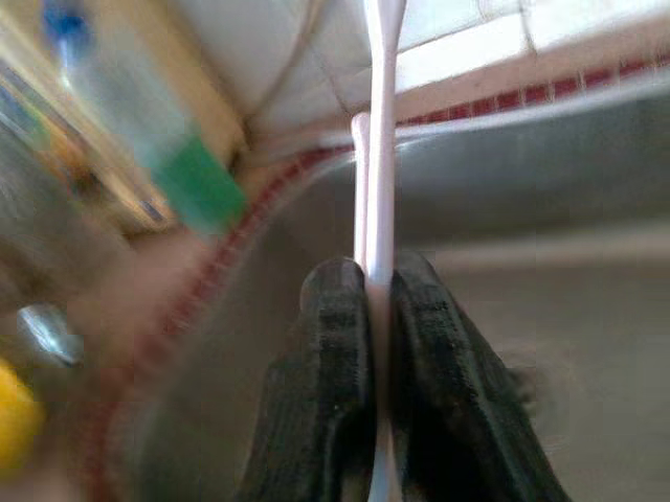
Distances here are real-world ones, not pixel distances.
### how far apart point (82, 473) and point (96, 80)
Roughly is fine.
~26 cm

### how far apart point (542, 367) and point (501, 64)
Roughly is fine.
~25 cm

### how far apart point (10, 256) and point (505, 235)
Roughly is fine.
~48 cm

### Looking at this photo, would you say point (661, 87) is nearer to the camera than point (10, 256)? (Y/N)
Y

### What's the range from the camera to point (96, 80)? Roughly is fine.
~30 cm

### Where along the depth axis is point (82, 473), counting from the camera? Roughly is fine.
~23 cm

